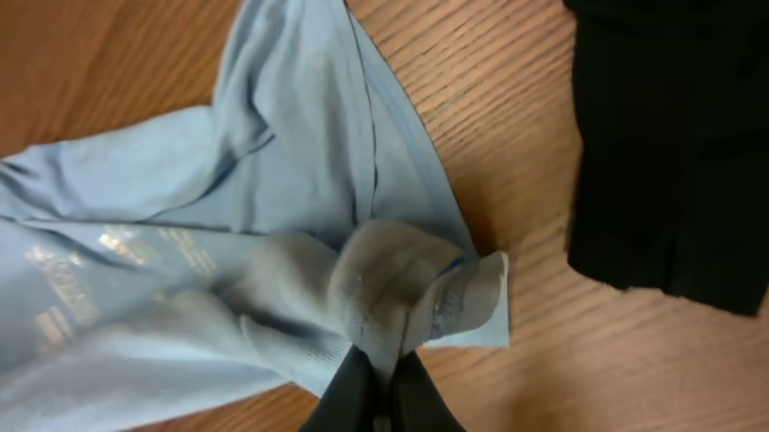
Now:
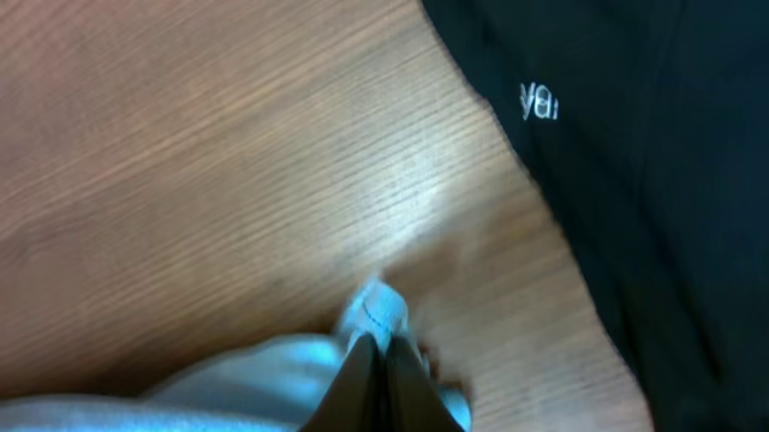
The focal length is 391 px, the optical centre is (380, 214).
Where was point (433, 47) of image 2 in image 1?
out of view
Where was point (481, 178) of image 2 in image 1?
out of view
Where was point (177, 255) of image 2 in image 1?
out of view
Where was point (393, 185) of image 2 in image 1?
out of view
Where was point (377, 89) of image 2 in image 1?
out of view
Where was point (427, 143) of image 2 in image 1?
out of view
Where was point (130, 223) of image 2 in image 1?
out of view
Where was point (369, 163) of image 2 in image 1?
out of view
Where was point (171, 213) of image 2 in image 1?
out of view
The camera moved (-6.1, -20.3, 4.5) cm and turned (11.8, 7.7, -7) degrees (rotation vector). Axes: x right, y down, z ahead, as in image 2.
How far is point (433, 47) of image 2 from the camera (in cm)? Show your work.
In image 1: out of view, so can't triangulate
Depth by eye ≈ 19.1 cm
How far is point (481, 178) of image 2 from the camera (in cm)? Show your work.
In image 1: out of view, so can't triangulate
Depth by eye ≈ 19.0 cm
